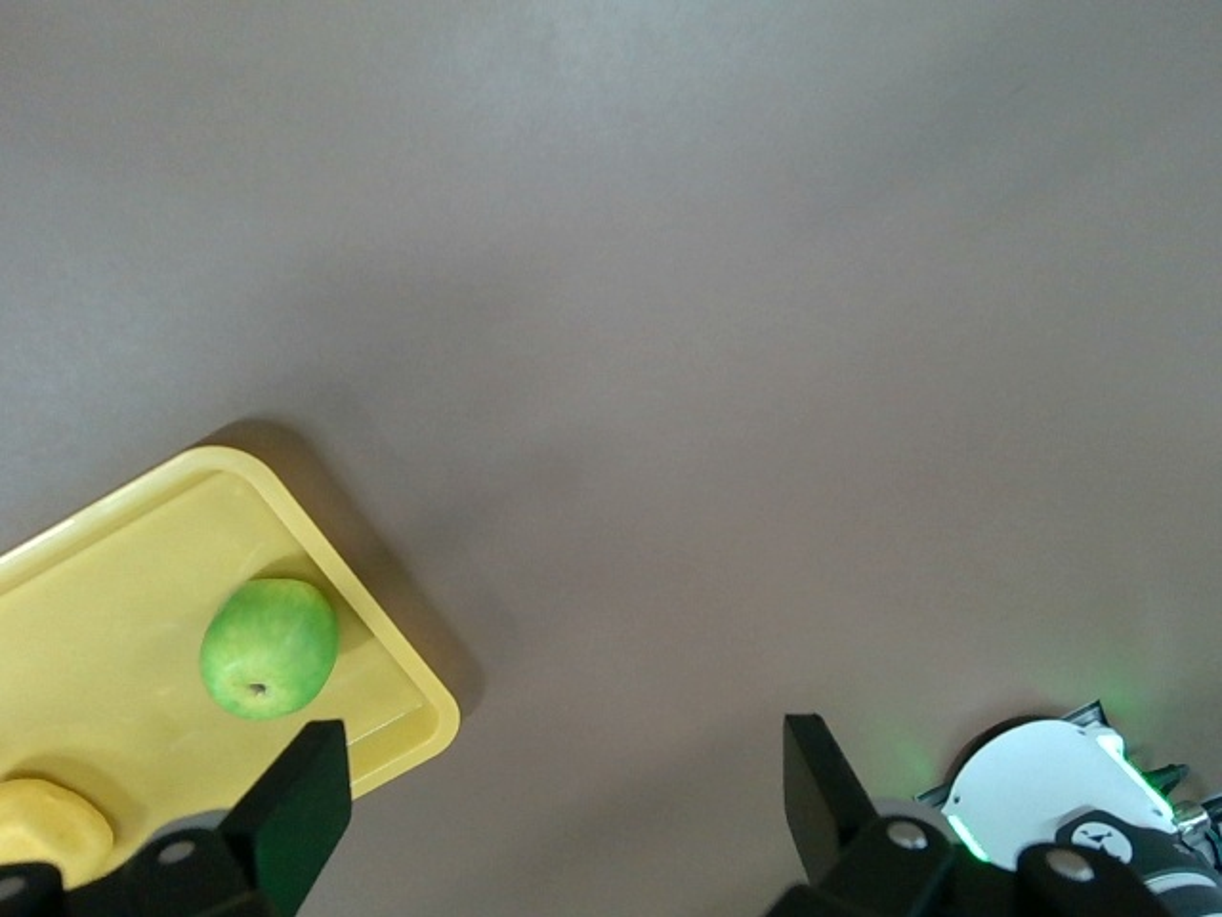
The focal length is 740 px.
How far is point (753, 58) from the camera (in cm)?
41.4
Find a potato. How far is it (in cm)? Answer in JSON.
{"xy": [48, 820], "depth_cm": 48.4}
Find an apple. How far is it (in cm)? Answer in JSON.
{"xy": [268, 648], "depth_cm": 42.1}
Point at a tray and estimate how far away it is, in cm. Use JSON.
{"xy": [115, 614], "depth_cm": 46.5}
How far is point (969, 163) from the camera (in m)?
0.458
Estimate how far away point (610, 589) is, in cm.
52.8
